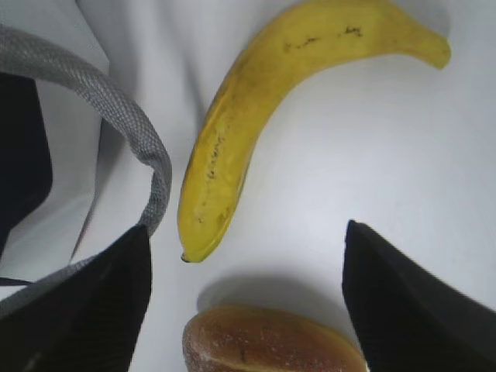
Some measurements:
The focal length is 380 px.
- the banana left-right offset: Right: 0.3 inches.
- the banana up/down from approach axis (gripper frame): Up: 0.6 inches.
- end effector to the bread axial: 2.5 inches.
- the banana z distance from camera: 8.2 inches.
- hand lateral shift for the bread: Right: 0.6 inches.
